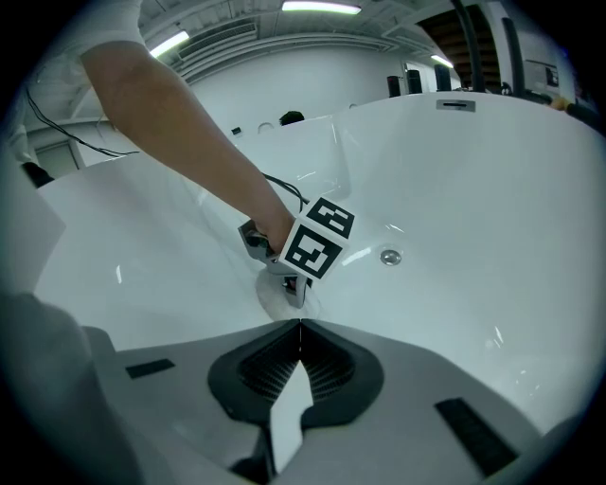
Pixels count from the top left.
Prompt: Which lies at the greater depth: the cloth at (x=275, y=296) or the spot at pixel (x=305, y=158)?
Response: That's the spot at pixel (x=305, y=158).

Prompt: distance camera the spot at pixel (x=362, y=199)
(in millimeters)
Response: I'd estimate 644 mm.

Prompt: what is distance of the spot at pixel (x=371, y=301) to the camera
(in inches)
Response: The spot at pixel (x=371, y=301) sits about 13.4 in away.

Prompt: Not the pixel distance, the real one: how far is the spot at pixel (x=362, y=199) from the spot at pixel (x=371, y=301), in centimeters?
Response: Close to 49.5 cm.

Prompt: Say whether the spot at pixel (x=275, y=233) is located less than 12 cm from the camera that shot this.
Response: No.

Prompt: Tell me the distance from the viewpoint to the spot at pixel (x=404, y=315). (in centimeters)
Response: Estimated at 28.4 cm.

